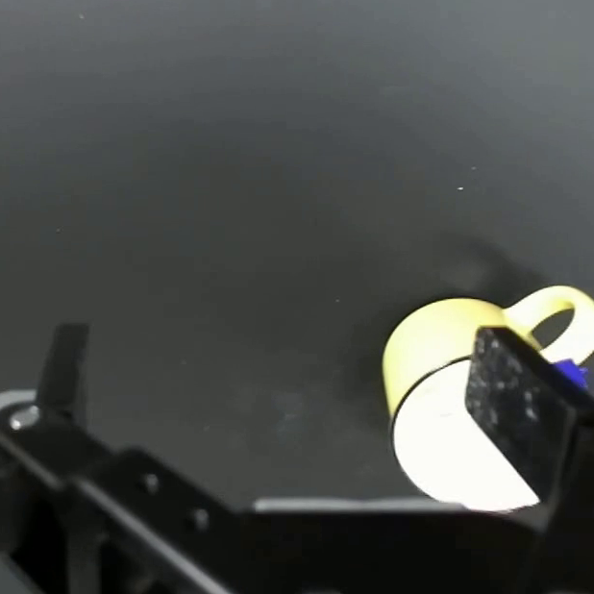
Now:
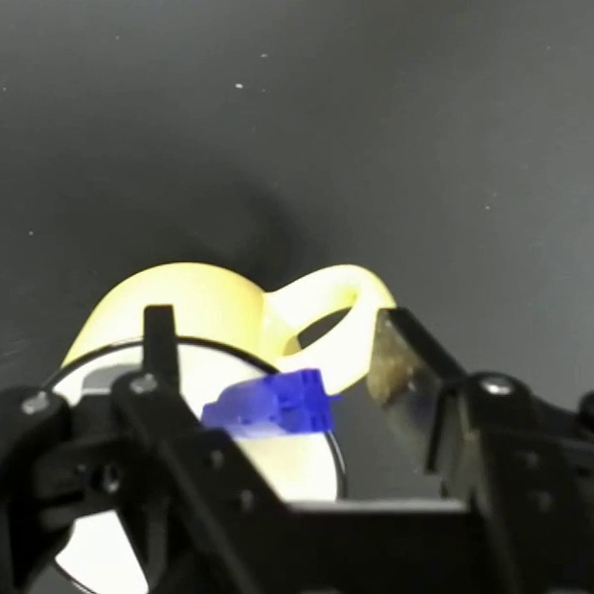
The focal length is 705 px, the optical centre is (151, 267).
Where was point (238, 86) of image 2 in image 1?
[461, 188]
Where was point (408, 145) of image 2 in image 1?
[582, 200]
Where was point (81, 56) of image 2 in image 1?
[357, 191]
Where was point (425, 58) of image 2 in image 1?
[583, 147]
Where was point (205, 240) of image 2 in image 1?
[454, 283]
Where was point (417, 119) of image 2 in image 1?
[585, 184]
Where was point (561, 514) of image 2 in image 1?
on the gripper
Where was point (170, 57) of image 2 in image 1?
[414, 180]
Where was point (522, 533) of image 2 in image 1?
on the gripper
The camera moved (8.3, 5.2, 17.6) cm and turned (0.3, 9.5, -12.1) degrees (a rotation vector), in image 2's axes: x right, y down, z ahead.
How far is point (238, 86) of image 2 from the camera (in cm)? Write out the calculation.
Match in image 1: (461, 188)
Lens distortion: small
Without the rotation = (461, 188) rotated by (-0.3, -9.5, 12.1) degrees = (339, 247)
Disparity in y = 247 − 86 = 161 px
Pixels from centre = 247 − 267 = -20 px
Depth = (focal length × move down − pixels from centre × move ahead) ÷ disparity = (705 × 5.2 − (-20) × 17.6) ÷ 161 = (3666 − (-352)) ÷ 161 = 4018 ÷ 161 = 25.0 cm
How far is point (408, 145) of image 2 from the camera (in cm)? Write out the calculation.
Match in image 1: (582, 200)
Lens distortion: small
Without the rotation = (582, 200) rotated by (-0.3, -9.5, 12.1) degrees = (439, 282)
Disparity in y = 282 − 145 = 137 px
Pixels from centre = 282 − 267 = 15 px
Depth = (focal length × move down − pixels from centre × move ahead) ÷ disparity = (705 × 5.2 − 15 × 17.6) ÷ 137 = (3666 − 264) ÷ 137 = 3402 ÷ 137 = 24.8 cm
